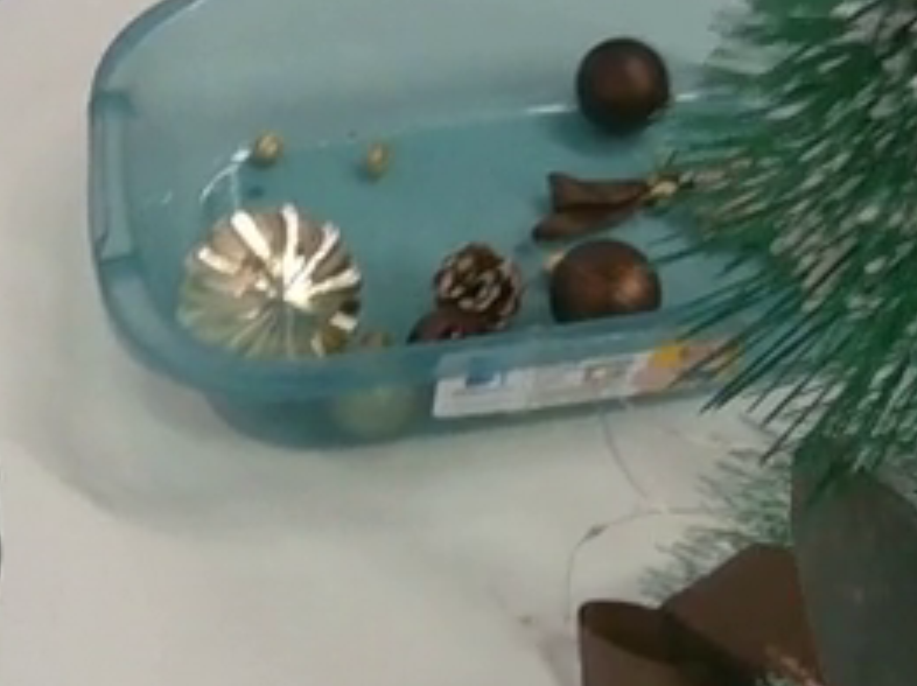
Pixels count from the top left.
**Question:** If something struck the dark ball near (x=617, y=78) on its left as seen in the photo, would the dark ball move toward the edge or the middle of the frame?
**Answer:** the edge

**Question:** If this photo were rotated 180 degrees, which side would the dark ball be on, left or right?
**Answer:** left

